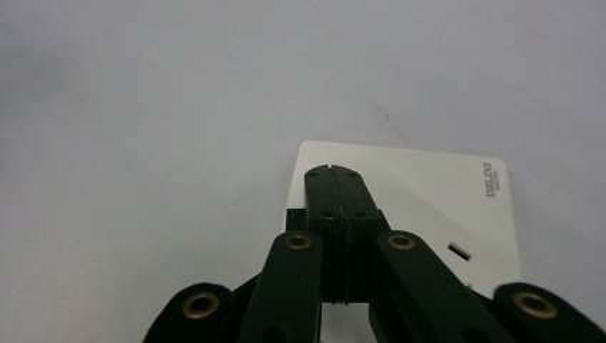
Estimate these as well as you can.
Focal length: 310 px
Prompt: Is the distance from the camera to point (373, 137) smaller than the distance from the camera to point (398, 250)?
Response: no

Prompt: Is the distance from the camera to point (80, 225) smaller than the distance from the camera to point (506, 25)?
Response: yes

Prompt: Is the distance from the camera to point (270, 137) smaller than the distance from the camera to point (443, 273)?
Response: no

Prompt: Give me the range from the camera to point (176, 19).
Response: 9.1 in

